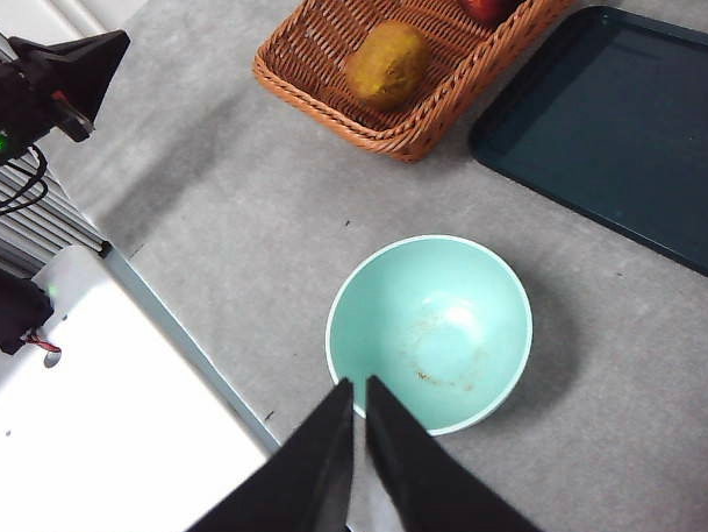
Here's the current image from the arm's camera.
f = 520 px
Depth reading at the white panel at column 105, row 423? I need it in centimetres. Number only.
=> 41.4
Is the distance from the camera to the spot at pixel column 272, row 289 greater than the distance to the bowl at column 429, row 331? Reply YES or NO.
=> YES
Along the viewing direction, how far away is the golden oval fruit at column 388, row 63? I need it in centimetres. Number only.
=> 40.2
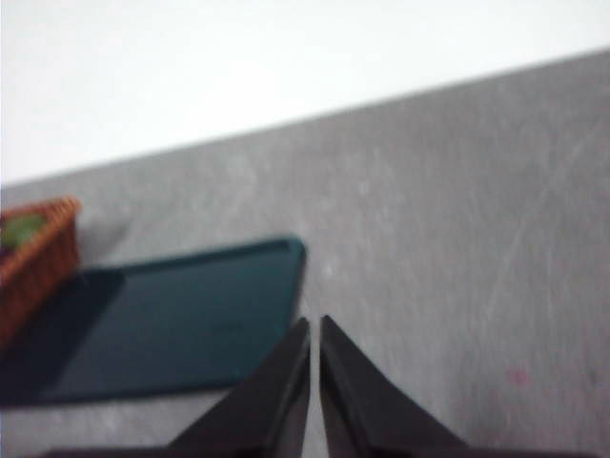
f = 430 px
Depth reading at the desk at column 457, row 239? I need it in centimetres. Number only.
=> 35.4
Is the distance from the camera to the spot at pixel column 537, row 420 greater than the distance to the spot at pixel column 472, row 371? Reply YES or NO.
=> NO
Along the viewing direction, how far away is the spot at pixel column 486, row 62? I need it in centimetres. Number only.
=> 65.2
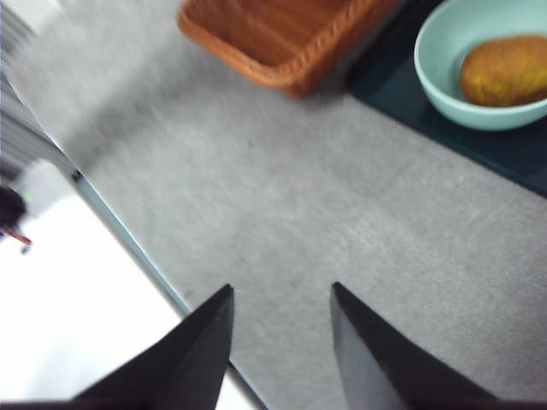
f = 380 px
Depth reading at the spot at pixel column 114, row 234? I need it in centimetres. Number only.
=> 41.3
Is the distance from the camera to the golden oval fruit at column 506, row 70 greater than the distance to the spot at pixel column 453, row 97? Reply YES or NO.
=> NO
Along the viewing direction, how far away is the spot at pixel column 379, row 194? I need it in centimetres. Number only.
=> 32.7
